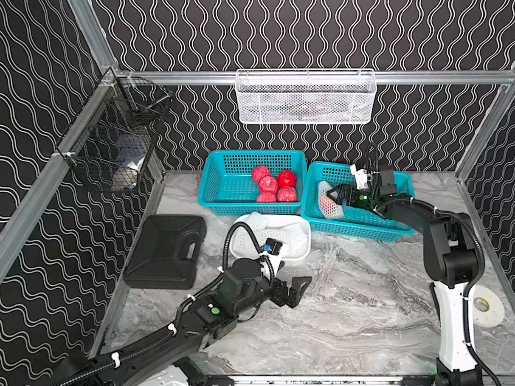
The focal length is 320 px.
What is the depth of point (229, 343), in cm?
84.2
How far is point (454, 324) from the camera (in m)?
0.638
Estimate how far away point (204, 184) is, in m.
1.056
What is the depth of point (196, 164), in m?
1.254
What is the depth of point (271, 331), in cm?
85.8
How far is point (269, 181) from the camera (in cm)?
110.8
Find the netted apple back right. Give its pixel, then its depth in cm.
(259, 173), 113.7 cm
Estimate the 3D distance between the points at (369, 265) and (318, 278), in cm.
16.7
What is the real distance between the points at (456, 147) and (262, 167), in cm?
72.1
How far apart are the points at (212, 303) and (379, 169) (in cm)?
55.1
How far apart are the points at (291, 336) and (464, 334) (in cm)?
42.0
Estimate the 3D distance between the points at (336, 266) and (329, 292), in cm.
8.8
